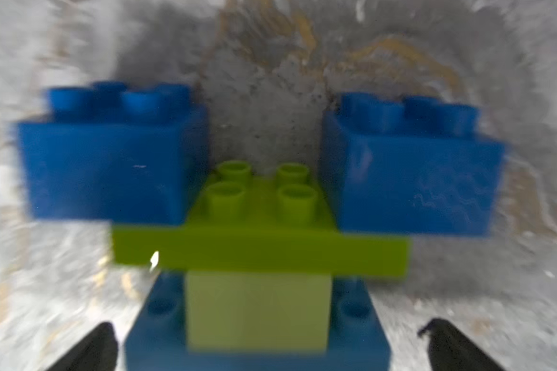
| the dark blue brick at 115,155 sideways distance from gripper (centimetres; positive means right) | -3.2 |
